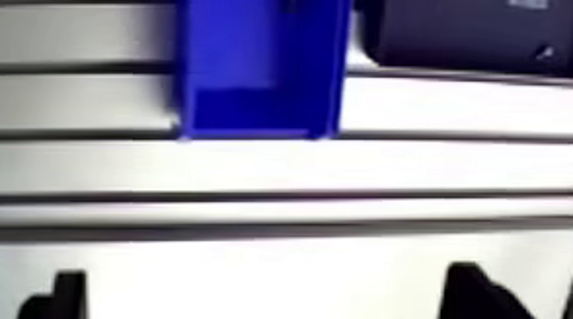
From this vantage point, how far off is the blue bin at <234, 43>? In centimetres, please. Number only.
52.2
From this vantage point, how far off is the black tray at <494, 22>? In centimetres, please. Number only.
56.0
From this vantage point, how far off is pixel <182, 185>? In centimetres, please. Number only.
55.3
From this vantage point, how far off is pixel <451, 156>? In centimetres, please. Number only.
60.2
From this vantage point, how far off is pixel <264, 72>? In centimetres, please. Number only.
53.6
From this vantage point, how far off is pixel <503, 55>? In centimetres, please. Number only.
57.3
